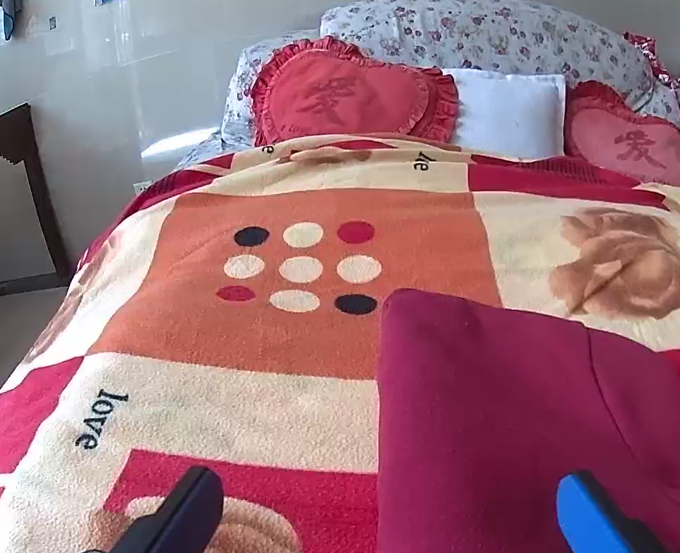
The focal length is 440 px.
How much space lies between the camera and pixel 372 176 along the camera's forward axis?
0.494m

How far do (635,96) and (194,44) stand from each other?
4.333 ft

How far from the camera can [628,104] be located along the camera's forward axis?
2.954 feet

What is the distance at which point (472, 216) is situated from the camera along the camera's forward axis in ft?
1.380

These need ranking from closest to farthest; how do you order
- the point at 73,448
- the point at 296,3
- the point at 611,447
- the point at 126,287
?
the point at 611,447, the point at 73,448, the point at 126,287, the point at 296,3

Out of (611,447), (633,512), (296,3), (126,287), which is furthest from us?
(296,3)

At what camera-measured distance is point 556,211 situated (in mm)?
422

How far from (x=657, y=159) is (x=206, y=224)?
0.947 meters

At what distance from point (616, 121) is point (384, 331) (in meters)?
0.960

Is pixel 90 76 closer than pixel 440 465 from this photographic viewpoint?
No

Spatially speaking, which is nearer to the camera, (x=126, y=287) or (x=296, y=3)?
(x=126, y=287)

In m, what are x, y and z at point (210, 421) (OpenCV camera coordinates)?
(-0.090, 0.095, 0.273)

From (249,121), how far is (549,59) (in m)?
0.745

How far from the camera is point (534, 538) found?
0.142 m

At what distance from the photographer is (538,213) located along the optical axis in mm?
419

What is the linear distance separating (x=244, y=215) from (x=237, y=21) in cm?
108.4

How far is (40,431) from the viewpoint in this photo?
0.812 ft

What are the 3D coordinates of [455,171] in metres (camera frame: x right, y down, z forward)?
(0.137, -0.132, 0.509)

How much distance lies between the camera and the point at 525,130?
0.821 m

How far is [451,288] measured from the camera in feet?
1.212

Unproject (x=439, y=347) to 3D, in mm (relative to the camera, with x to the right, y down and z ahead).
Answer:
(59, 42, 250)

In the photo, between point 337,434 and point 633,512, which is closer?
point 633,512

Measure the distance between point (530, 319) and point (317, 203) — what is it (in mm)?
265
